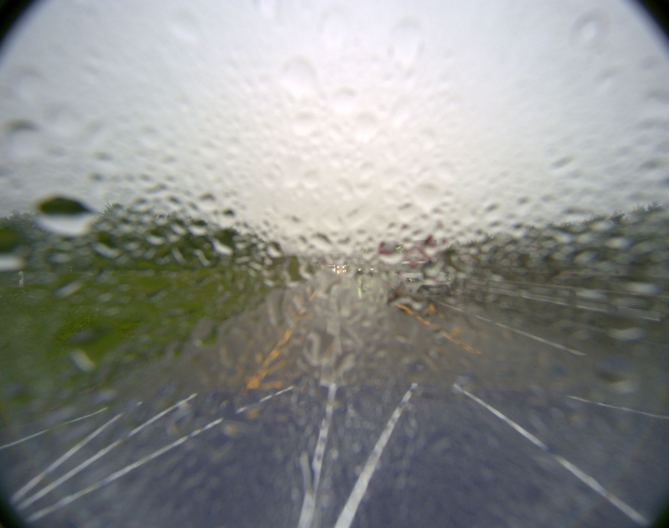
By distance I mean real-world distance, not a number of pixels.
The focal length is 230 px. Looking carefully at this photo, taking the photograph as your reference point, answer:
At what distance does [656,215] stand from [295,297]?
45.4m

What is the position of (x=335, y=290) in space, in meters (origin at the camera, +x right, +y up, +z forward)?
(0.01, -1.46, 14.69)

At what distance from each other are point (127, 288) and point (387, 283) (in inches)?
581

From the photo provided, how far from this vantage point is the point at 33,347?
5347 millimetres

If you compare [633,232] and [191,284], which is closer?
[191,284]

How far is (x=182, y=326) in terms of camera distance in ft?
23.2

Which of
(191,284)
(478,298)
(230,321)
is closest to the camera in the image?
(230,321)

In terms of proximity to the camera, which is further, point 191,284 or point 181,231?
point 181,231

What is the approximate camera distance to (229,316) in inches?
293

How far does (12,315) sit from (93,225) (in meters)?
59.8

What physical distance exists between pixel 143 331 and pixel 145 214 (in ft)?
170

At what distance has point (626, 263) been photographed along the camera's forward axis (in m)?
30.1

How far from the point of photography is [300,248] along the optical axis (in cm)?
1676

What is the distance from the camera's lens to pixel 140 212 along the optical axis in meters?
46.0

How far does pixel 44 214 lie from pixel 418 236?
2856 inches

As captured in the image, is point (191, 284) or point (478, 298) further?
point (191, 284)

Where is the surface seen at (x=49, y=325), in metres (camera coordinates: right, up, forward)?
(-8.05, -1.65, 6.60)

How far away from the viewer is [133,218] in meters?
44.3

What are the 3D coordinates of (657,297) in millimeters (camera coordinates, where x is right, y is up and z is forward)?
(12730, -1214, 9289)

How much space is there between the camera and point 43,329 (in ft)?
20.3

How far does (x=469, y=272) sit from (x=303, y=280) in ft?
53.3

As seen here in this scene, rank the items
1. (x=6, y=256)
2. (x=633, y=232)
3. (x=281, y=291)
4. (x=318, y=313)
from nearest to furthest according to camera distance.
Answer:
1. (x=318, y=313)
2. (x=281, y=291)
3. (x=633, y=232)
4. (x=6, y=256)

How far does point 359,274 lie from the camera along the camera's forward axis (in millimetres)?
28311
